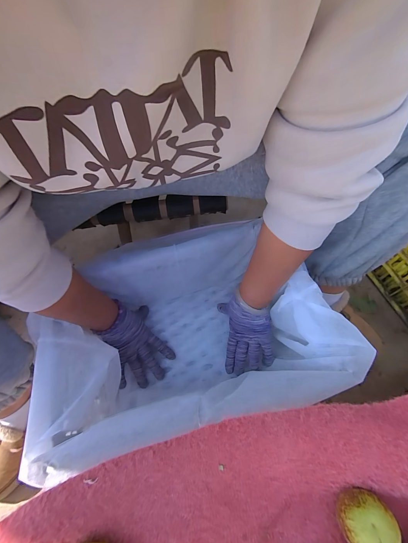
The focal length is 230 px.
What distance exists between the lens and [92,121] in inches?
6.38

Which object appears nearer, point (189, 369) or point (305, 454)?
point (305, 454)

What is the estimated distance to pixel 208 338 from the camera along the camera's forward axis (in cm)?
50.7

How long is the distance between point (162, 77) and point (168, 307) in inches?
18.03

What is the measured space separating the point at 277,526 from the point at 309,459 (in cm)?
4.4

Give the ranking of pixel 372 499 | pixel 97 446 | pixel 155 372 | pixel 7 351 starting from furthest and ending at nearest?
1. pixel 155 372
2. pixel 7 351
3. pixel 97 446
4. pixel 372 499

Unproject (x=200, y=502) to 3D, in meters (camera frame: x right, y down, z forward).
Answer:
(-0.003, 0.156, 0.155)

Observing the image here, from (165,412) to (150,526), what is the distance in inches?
5.06

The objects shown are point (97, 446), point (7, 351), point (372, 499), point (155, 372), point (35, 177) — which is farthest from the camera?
point (155, 372)

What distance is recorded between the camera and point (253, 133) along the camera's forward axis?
0.197m

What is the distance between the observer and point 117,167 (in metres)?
0.187

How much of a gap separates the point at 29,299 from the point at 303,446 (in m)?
0.294

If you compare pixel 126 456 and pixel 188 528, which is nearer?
pixel 188 528

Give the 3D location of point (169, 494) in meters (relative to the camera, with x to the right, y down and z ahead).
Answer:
(-0.024, 0.154, 0.158)

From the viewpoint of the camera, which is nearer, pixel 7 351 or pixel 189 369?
pixel 7 351

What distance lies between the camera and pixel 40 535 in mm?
145

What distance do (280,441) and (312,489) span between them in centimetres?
3.3

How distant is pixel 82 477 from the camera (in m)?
0.164

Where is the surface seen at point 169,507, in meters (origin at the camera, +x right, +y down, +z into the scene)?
(-0.023, 0.160, 0.155)

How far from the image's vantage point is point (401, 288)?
54.1 centimetres

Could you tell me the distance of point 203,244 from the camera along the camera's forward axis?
0.420 m

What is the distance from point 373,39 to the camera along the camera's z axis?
13.7cm

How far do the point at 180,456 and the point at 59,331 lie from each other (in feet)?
0.922
